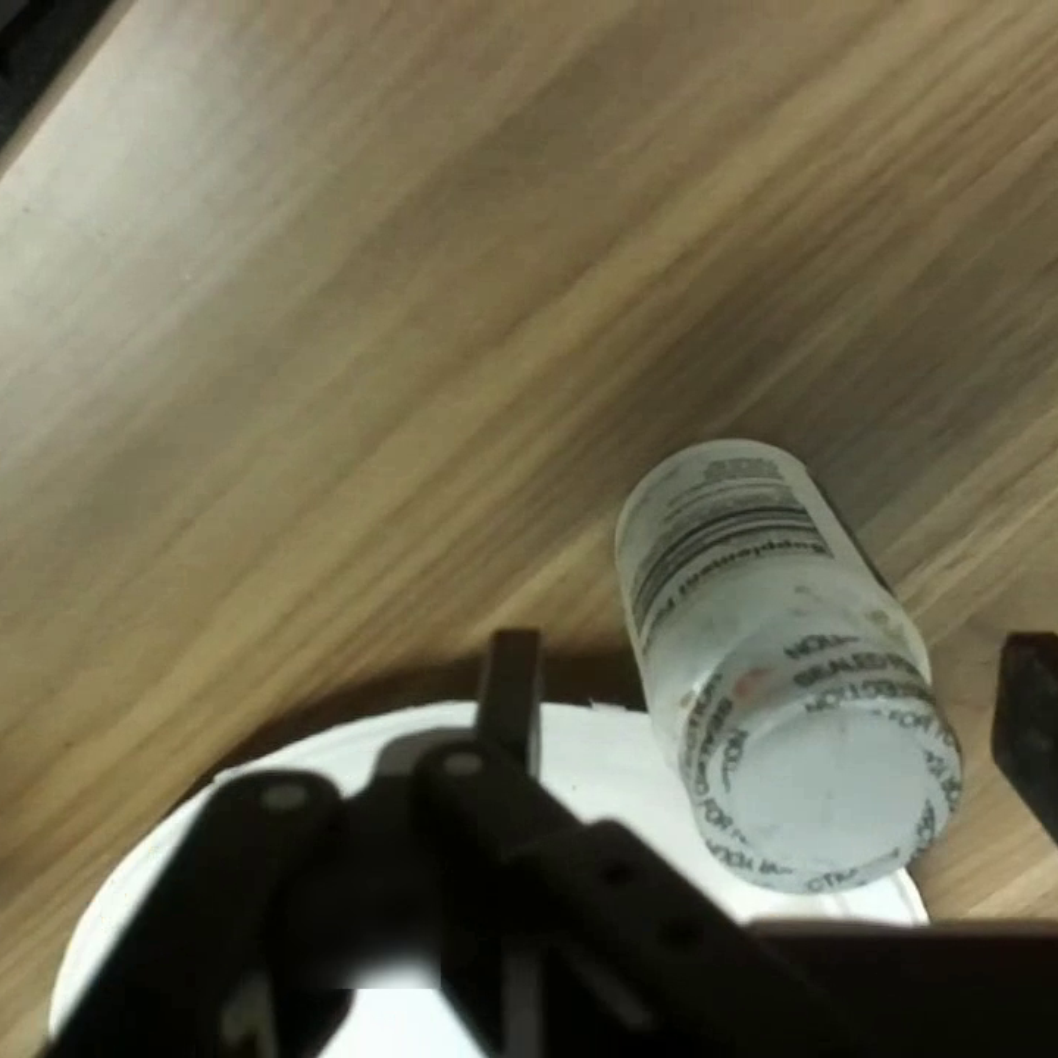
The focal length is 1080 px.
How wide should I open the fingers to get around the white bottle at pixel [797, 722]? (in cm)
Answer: Maybe 4.3 centimeters.
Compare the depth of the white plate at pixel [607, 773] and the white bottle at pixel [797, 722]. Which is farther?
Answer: The white plate is the farther one.
